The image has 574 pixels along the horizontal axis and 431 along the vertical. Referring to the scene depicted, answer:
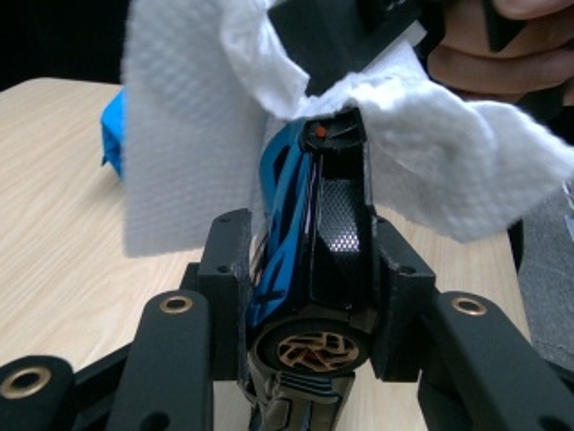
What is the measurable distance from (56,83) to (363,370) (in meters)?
0.546

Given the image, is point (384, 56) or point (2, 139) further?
point (2, 139)

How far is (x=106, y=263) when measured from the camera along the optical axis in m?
0.258

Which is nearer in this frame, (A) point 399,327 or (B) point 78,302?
(A) point 399,327

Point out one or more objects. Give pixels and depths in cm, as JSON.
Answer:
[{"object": "small blue-and-black toy car", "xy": [313, 243], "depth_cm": 8.0}]

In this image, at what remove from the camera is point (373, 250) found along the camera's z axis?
82 mm

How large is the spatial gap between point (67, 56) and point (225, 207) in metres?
1.773

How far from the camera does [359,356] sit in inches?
3.36

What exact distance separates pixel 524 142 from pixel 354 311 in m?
0.061

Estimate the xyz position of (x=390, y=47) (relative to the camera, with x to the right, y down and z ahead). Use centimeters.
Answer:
(2.6, -4.2, 9.9)

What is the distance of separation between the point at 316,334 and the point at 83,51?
178.5cm

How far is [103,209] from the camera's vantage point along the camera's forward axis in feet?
0.995

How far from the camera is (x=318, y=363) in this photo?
0.088 m

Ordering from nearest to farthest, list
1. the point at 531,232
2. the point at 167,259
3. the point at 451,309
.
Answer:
the point at 451,309 < the point at 167,259 < the point at 531,232

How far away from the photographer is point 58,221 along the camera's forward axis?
0.291 meters

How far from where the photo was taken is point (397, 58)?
100 mm

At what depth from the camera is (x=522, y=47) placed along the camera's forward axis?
142 mm

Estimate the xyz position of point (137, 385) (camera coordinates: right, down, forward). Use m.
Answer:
(-0.020, 0.022, 0.050)
